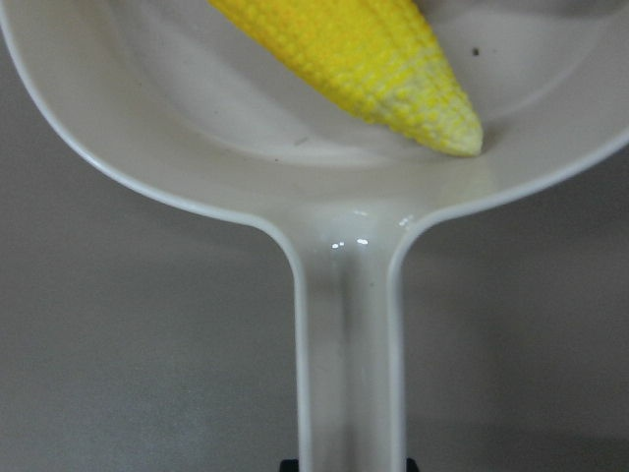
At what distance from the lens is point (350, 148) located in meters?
0.170

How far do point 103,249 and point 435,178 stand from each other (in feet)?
0.551

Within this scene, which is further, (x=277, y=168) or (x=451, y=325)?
(x=451, y=325)

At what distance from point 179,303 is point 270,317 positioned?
48mm

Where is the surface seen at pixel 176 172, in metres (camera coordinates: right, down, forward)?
(-0.050, -0.024, 0.164)

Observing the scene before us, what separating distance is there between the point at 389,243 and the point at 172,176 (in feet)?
0.260

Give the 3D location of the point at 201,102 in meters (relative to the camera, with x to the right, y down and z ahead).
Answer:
(-0.045, -0.054, 0.182)

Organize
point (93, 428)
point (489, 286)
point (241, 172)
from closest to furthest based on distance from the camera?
point (241, 172) → point (489, 286) → point (93, 428)

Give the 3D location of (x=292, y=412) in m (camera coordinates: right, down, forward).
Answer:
(-0.012, 0.091, 0.239)

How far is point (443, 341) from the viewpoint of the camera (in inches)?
8.25

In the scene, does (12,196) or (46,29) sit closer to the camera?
(46,29)

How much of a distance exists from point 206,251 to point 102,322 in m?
0.077

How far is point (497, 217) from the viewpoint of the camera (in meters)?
0.189

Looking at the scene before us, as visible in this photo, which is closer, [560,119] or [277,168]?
[560,119]

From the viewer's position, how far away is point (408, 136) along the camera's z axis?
153 mm

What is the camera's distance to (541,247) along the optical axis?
0.189m

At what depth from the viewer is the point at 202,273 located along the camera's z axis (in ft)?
0.733

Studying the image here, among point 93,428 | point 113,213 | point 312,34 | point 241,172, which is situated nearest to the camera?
point 312,34

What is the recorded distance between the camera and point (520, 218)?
0.614 ft

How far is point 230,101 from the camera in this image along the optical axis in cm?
17.9

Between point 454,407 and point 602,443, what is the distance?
0.223 feet

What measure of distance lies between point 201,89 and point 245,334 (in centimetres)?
11.8

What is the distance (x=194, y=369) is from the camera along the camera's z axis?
241 millimetres
